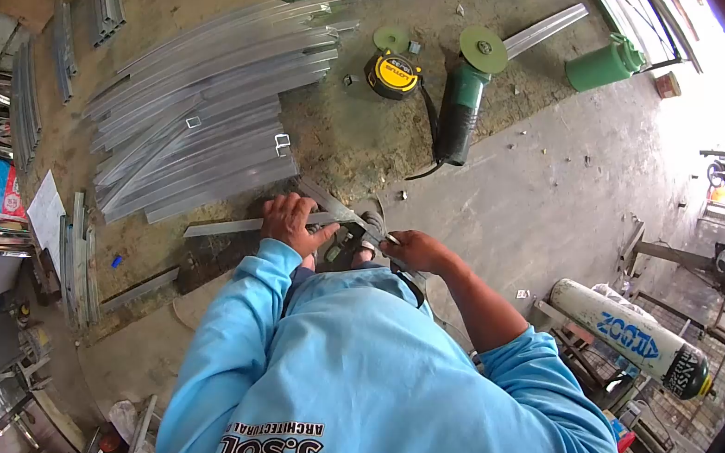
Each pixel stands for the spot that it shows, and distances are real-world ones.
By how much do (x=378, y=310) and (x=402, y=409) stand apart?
14.1 cm

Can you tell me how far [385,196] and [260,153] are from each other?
2.752 ft

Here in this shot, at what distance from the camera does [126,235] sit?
0.482 metres

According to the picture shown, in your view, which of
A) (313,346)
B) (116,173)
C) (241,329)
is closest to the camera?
(313,346)

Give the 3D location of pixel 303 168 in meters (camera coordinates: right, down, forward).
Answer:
(-0.108, -0.108, 0.512)

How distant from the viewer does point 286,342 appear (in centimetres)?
30.9

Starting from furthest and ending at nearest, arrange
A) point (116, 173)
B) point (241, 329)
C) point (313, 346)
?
point (116, 173) → point (241, 329) → point (313, 346)

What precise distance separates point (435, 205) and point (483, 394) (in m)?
1.123

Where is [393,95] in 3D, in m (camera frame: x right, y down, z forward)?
(0.061, -0.236, 0.475)

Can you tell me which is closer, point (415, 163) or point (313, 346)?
point (313, 346)

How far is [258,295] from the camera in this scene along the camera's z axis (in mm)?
389

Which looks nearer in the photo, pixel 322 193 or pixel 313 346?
pixel 313 346

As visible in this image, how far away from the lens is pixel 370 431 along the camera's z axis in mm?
189

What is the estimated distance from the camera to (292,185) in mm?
516

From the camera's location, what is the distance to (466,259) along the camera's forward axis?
1.365m

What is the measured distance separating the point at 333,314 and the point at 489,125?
48.3cm

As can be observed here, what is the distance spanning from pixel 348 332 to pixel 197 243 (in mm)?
382

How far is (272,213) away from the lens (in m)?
0.469

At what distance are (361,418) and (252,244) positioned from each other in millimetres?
409

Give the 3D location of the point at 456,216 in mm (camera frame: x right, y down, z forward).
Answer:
(451, -49, 1317)

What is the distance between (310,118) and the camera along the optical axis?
499 millimetres

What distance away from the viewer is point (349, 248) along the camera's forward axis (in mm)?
1198

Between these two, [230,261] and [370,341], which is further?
[230,261]
